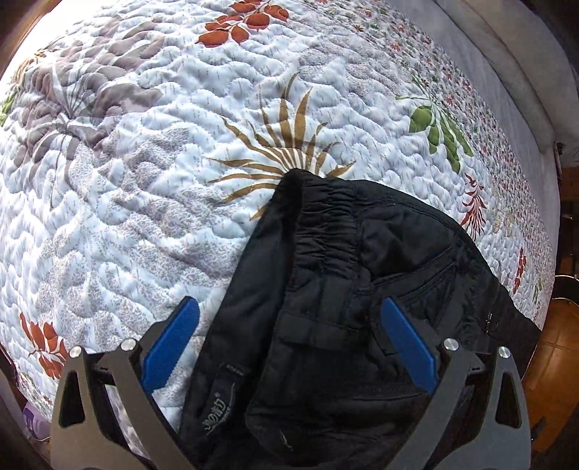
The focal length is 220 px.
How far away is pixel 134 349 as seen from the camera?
0.06 meters

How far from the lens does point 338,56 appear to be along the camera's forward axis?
26.8 centimetres

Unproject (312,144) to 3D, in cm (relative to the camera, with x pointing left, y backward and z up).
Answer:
(-2.6, -26.4, 11.8)

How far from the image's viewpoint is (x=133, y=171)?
19.4cm

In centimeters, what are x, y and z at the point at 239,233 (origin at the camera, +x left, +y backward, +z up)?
(5.6, -23.5, 0.5)

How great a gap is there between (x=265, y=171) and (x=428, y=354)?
233 millimetres

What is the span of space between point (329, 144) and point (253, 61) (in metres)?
0.16

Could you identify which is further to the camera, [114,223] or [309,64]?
[309,64]

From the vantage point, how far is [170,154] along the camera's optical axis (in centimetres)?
21.0

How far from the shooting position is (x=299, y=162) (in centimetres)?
26.1

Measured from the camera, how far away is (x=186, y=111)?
21.1 cm

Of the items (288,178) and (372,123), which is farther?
(372,123)

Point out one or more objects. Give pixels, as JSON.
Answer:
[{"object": "black pants", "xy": [325, 307]}]

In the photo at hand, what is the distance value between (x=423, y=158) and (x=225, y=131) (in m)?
0.32

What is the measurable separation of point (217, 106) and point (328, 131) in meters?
0.15

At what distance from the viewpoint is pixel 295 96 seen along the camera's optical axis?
254mm

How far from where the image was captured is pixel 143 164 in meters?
0.20

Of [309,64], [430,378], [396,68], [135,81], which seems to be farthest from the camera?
[396,68]
